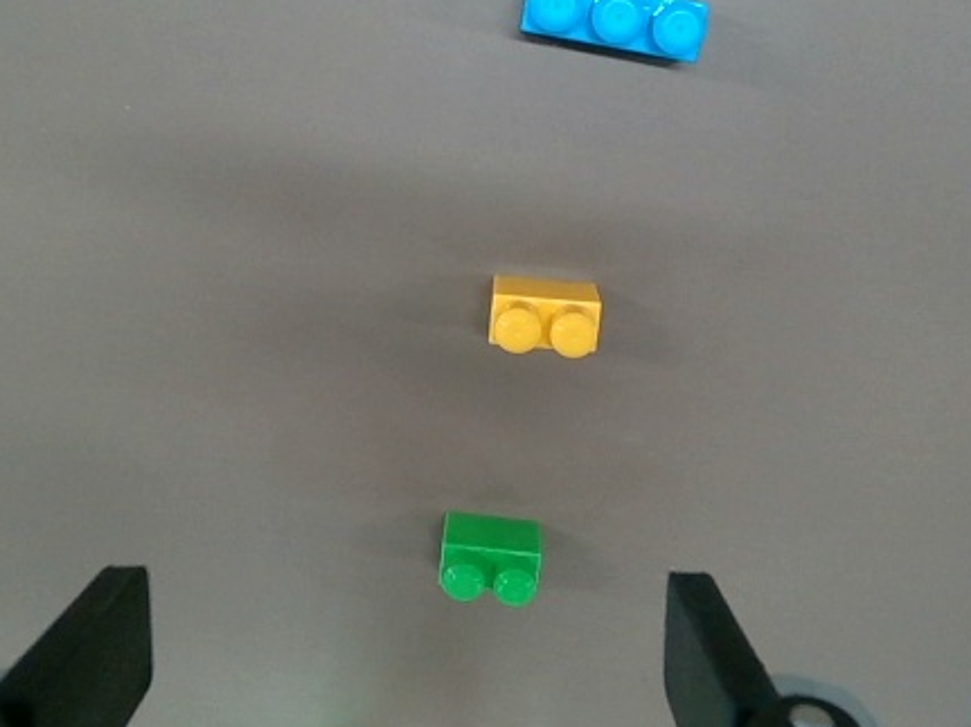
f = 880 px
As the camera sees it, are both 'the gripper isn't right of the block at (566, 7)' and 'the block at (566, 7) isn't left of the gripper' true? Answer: yes
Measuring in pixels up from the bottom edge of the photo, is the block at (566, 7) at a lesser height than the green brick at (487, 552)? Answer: no
